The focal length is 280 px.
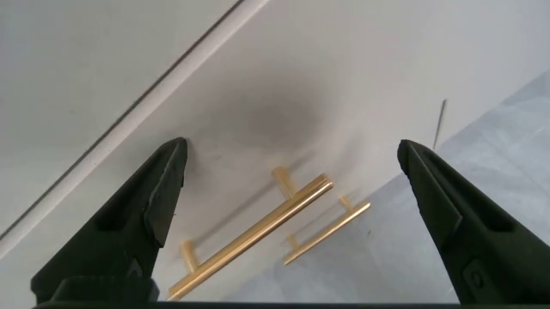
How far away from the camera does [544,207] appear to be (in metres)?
0.445

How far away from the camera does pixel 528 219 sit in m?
0.446
